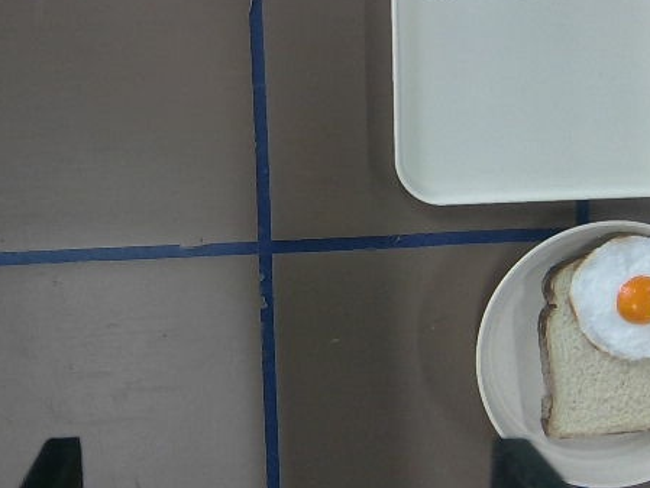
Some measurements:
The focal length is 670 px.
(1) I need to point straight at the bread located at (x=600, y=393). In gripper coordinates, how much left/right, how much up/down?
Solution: 25.7 centimetres to the right; 11.1 centimetres down
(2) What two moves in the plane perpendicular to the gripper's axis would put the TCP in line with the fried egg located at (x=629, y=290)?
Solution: 27.0 centimetres to the right; 3.3 centimetres down
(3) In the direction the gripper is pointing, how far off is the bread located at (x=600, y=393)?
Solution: 32.3 centimetres
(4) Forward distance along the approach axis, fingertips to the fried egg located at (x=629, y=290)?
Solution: 31.9 centimetres
